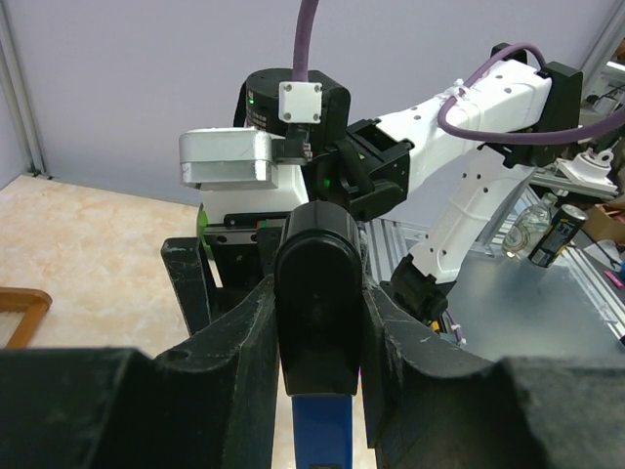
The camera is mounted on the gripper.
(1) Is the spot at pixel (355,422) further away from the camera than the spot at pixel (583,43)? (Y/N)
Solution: N
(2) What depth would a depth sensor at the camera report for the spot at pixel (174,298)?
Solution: It's about 61.1 cm away.
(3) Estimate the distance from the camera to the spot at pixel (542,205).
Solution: Close to 82.7 cm.
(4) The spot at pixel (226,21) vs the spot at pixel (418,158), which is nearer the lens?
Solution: The spot at pixel (418,158) is the nearer one.
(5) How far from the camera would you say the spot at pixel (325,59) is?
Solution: I'd estimate 68.3 cm.
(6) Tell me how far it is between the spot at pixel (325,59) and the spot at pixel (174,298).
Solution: I'd say 48.9 cm.
